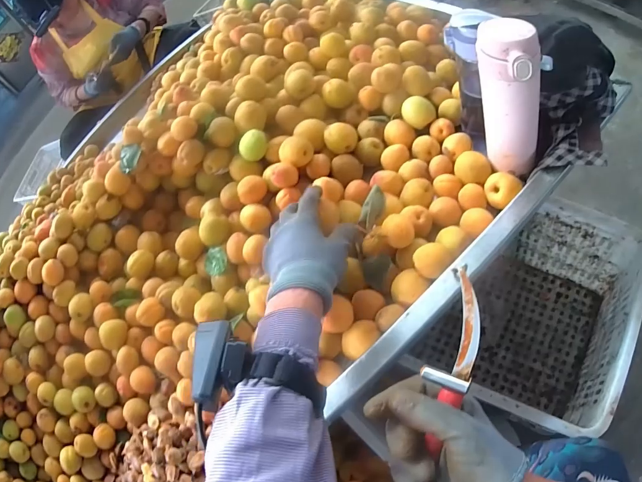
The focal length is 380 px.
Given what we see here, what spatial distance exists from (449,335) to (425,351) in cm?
6.4

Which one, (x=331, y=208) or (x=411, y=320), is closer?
(x=411, y=320)

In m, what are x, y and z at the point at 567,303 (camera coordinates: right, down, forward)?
(0.539, 0.123, 0.701)

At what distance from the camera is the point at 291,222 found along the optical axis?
385 mm

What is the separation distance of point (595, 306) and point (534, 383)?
0.231m

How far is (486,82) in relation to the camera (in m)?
0.341

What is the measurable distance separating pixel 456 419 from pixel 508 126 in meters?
0.306

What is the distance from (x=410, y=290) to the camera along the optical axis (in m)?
0.399

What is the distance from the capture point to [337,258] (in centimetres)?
35.9

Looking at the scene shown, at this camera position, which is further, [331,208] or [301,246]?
[331,208]

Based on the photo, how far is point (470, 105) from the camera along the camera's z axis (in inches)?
17.49

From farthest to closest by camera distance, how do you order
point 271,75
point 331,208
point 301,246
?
point 271,75 > point 331,208 > point 301,246

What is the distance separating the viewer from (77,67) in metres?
0.981

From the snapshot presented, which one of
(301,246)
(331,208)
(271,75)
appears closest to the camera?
(301,246)

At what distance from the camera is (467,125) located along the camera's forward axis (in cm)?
47.6

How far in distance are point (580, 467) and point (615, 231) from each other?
0.426 metres

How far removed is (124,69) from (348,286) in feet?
3.806

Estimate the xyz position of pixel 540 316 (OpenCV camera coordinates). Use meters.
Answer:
(0.473, 0.153, 0.714)

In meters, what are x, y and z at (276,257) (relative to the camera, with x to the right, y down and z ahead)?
(-0.044, 0.016, 0.375)

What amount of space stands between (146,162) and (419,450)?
1.878 ft

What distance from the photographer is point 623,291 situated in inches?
20.47

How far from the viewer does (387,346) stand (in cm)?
36.6
